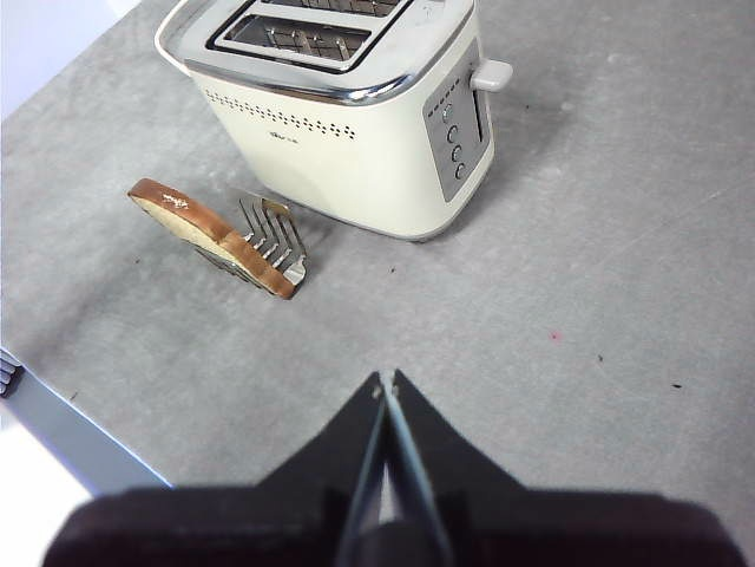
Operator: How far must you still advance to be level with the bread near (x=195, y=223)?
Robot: The bread near (x=195, y=223): 29.3 centimeters.
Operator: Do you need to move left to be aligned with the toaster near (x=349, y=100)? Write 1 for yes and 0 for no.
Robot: 1
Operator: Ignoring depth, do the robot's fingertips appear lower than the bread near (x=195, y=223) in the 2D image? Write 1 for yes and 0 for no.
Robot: 1.
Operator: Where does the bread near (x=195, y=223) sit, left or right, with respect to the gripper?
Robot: Should be left.
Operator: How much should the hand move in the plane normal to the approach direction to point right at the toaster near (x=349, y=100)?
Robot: Move 2.6 centimeters to the left and 5.5 centimeters up.
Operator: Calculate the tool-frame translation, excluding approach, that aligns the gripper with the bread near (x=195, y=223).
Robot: To center the bread near (x=195, y=223) on the tool axis, the gripper moves 14.7 centimeters to the left and 3.4 centimeters down.
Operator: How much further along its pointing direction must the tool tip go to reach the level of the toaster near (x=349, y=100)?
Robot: Approximately 28.3 centimeters.
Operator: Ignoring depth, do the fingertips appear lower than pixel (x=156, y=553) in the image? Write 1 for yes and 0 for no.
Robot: 0.
